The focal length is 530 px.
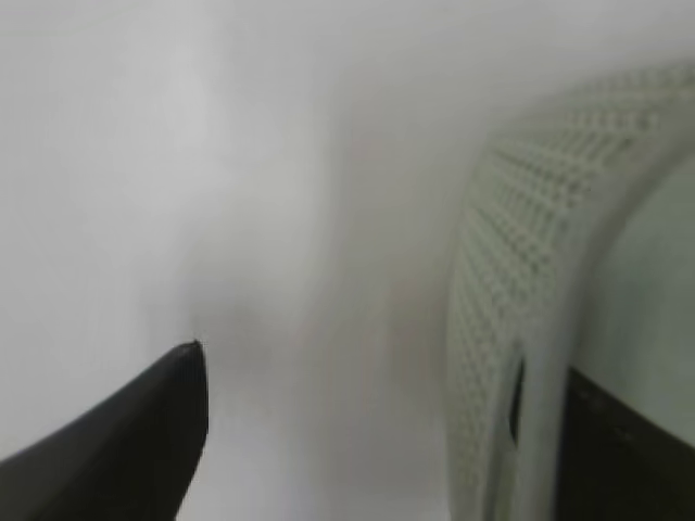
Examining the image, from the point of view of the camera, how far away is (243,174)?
143 millimetres

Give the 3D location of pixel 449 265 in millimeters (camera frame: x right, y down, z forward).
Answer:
(30, 7, 160)

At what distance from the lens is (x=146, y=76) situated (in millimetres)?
131

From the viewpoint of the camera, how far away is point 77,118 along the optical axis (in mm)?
133

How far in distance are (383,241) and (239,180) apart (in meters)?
0.044

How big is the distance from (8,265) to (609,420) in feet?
0.477

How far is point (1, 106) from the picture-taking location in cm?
12.9

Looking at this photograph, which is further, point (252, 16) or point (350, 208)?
point (350, 208)

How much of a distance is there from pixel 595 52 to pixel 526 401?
0.095 meters

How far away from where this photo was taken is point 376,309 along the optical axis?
163 millimetres

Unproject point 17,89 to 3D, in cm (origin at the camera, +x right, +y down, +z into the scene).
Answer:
(-7.9, -3.7, 12.8)

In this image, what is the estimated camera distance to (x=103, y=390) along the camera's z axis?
6.32 inches

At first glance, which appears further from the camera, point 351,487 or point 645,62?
point 351,487

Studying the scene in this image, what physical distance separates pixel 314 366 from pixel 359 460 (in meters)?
0.042

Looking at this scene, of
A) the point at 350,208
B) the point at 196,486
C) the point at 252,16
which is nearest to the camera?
the point at 252,16

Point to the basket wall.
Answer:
[500, 282]

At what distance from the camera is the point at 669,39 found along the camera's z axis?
0.477 feet

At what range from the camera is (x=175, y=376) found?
0.100 meters
